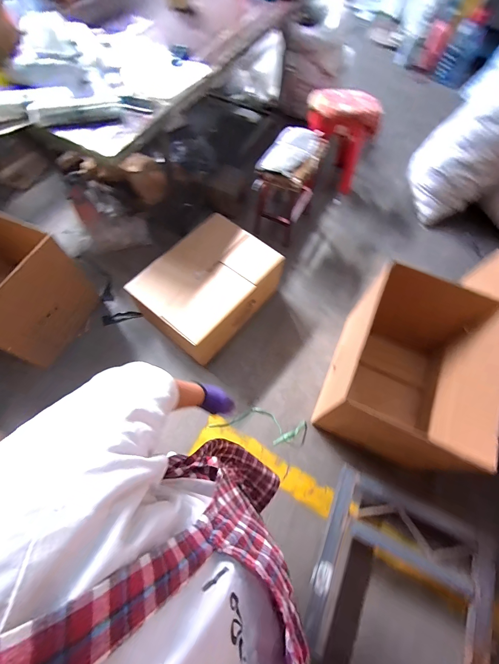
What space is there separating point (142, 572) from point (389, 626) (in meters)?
1.462

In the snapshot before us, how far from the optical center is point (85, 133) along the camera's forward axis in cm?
121.0

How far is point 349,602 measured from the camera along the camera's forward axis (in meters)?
1.121

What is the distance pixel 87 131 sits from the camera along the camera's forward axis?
4.006ft

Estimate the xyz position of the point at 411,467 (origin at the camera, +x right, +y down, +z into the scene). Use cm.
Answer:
(68.1, 57.0, 120.2)

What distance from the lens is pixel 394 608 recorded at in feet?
3.600

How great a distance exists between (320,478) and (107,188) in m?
2.159

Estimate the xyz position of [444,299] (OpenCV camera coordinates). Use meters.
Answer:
(0.900, -0.152, 1.318)

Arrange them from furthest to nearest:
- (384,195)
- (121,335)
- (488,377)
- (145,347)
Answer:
(384,195) > (145,347) > (121,335) > (488,377)

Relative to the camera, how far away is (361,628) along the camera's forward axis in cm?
108.2

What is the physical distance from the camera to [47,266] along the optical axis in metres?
1.224

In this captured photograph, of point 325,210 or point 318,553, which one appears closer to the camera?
point 318,553

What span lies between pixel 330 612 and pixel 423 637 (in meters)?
0.334

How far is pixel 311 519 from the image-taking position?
119.7cm

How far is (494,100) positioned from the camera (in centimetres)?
167.2

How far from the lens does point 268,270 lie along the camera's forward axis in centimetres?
143.5

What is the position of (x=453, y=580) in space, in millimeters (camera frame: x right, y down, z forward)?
(759, 924, 1064)

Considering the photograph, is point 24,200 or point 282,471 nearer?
point 282,471

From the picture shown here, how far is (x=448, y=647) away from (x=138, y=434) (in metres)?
1.521

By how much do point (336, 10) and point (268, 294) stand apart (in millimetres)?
2047

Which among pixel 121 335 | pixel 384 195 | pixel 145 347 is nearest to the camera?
pixel 121 335

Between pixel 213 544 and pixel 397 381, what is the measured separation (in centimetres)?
146.6

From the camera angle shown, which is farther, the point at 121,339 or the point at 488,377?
the point at 121,339
